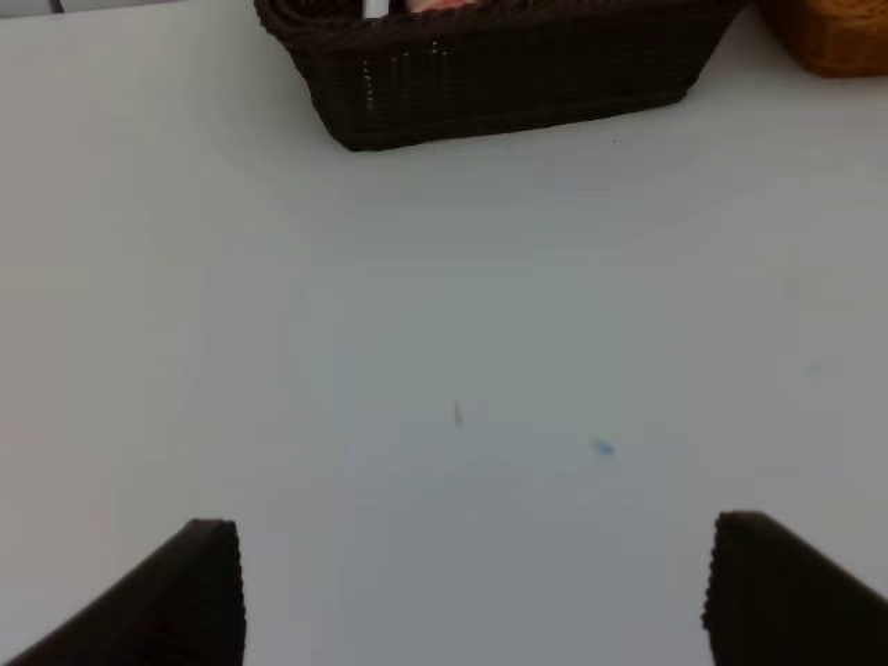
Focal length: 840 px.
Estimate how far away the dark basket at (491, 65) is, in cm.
52.7
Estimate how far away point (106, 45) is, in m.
0.608
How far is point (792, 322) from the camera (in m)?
0.465
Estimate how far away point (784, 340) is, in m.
0.457
